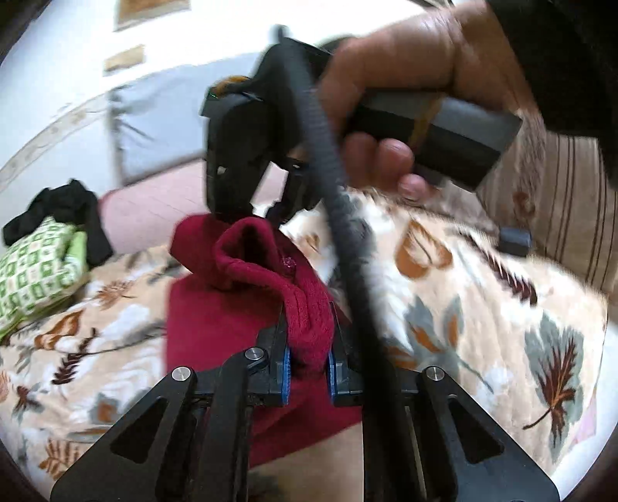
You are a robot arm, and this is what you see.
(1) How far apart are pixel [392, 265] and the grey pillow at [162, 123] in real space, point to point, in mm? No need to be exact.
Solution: About 703 mm
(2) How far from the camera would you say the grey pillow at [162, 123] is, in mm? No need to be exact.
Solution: About 529 mm
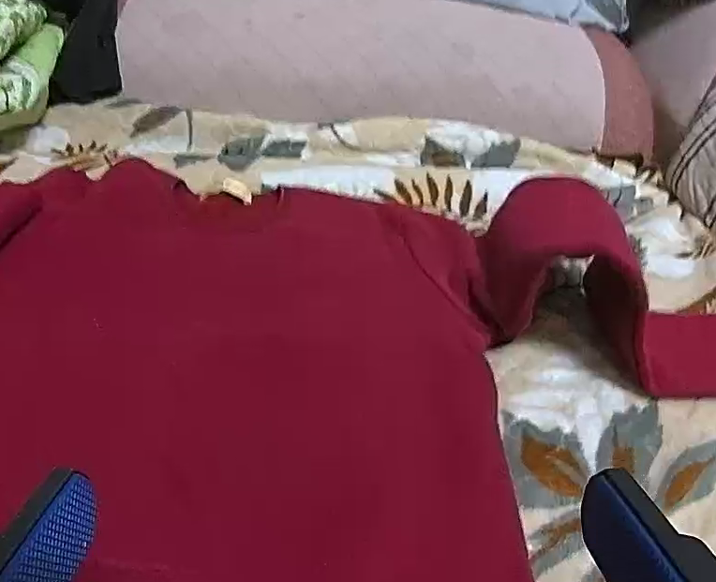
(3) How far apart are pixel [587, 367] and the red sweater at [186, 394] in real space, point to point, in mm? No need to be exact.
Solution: About 240 mm
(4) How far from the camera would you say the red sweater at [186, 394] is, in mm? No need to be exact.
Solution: About 280 mm
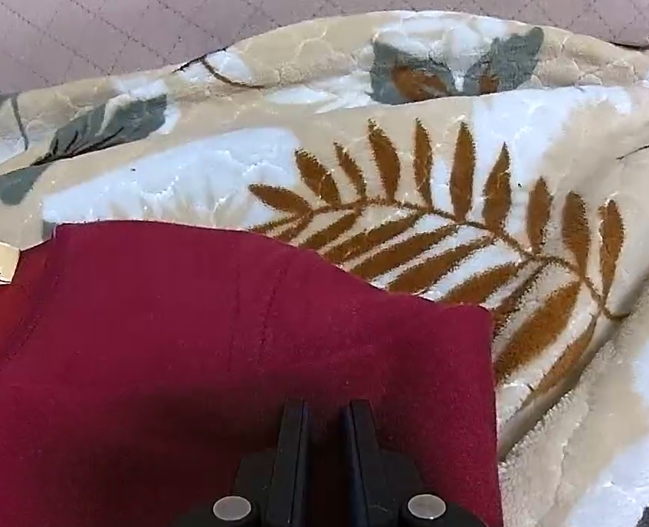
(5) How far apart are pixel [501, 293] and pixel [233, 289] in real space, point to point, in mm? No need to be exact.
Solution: About 86 mm
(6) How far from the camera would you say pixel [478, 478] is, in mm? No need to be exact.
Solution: About 93 mm
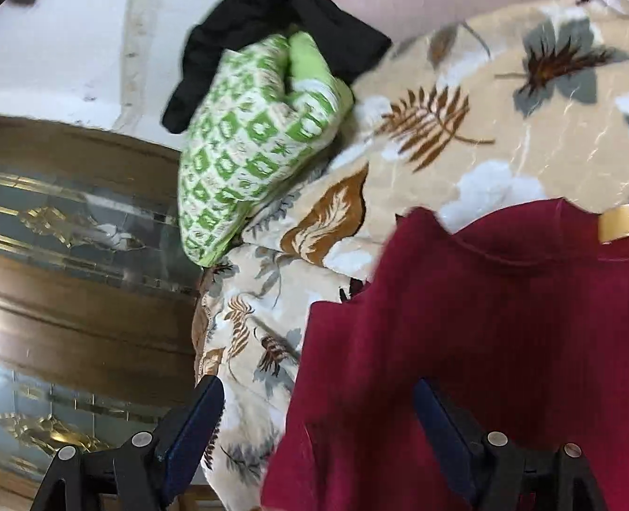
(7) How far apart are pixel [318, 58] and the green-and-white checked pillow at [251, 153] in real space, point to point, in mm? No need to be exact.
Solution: About 167 mm
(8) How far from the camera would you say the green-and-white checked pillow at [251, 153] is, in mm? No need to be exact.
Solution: About 365 mm
